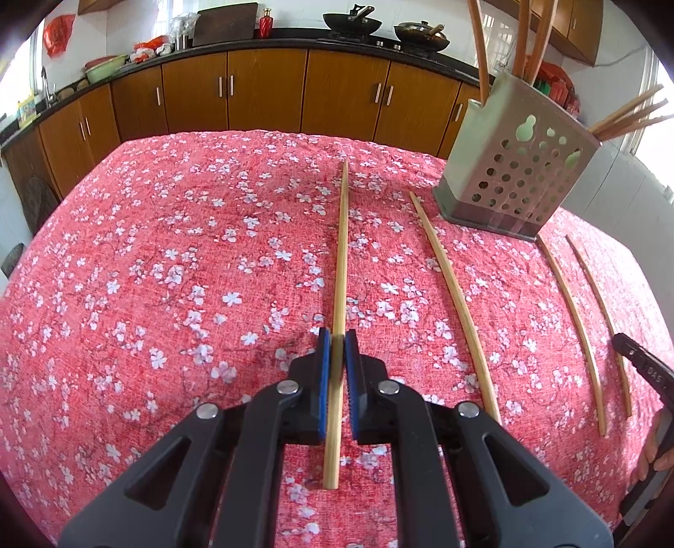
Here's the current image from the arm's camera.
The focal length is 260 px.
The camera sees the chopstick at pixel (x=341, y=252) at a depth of 159 mm.
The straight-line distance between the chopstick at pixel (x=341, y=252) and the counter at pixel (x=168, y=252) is 114 mm.
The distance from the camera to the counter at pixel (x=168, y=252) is 144 mm.
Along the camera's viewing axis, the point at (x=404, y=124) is 1090 mm out.
